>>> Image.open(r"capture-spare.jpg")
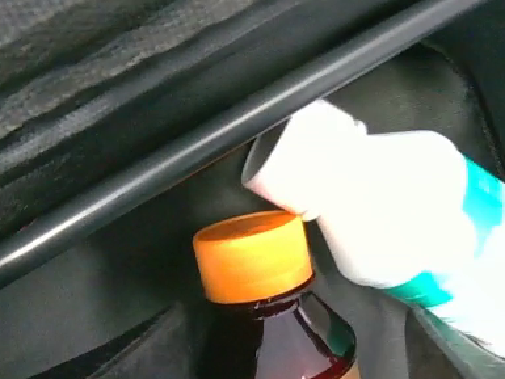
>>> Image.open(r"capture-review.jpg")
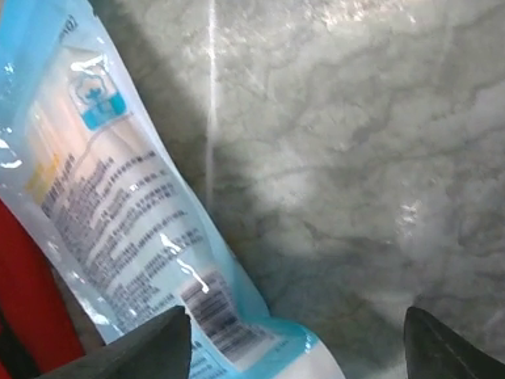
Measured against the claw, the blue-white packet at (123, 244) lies left.
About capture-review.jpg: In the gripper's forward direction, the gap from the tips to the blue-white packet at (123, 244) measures 22 millimetres.
